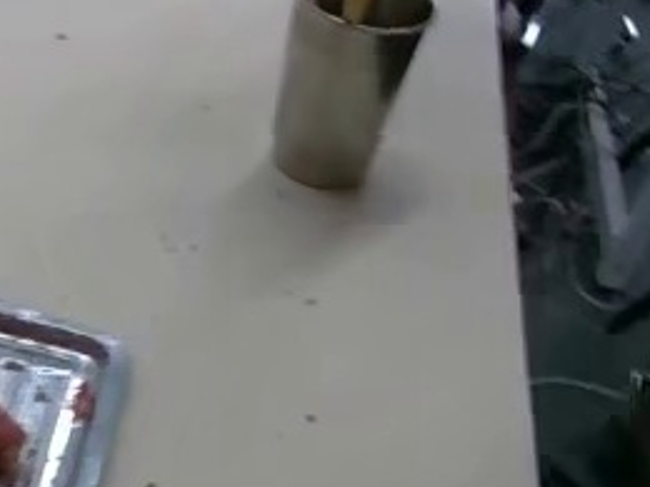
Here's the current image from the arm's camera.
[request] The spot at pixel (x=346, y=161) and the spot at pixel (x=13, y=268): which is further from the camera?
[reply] The spot at pixel (x=346, y=161).
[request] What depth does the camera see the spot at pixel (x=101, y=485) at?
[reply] 28.7 cm.
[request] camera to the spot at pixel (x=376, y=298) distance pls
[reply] 39.6 cm.
